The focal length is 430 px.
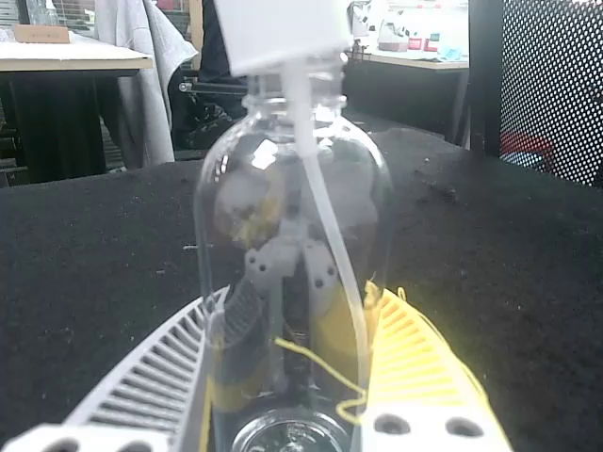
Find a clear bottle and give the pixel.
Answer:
(291, 216)

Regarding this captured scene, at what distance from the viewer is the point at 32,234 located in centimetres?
27.9

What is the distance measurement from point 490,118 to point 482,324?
13.02 inches

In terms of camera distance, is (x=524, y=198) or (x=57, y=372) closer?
(x=57, y=372)

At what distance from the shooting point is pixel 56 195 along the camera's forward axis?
338 mm

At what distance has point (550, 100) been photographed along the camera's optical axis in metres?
0.423

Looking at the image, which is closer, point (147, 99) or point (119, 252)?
point (119, 252)

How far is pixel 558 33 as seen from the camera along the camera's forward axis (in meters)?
0.395

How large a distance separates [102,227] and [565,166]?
17.01 inches

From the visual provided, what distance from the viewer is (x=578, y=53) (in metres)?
0.386

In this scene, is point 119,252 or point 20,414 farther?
point 119,252

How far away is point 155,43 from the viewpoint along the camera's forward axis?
1.773 metres

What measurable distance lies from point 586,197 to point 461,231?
166 mm

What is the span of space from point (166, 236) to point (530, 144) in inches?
15.23

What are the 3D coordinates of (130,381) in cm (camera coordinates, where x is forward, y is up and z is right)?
(8.6, -3.2, -3.2)

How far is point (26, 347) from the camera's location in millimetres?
188

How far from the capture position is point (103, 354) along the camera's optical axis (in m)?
0.186

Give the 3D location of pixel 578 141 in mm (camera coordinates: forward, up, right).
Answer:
(412, 76, 277)
